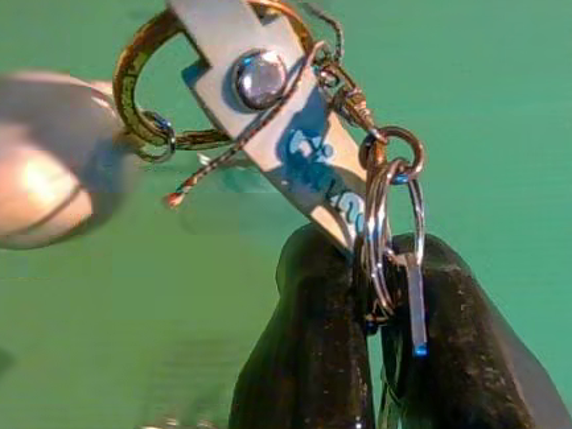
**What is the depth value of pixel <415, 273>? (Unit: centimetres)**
7.3

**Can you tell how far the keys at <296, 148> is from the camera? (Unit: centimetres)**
8.0

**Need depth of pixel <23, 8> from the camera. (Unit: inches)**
11.6

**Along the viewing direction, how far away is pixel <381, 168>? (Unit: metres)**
0.080

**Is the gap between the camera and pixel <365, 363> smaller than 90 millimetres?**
Yes

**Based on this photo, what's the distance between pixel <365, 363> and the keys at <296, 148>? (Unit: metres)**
0.033

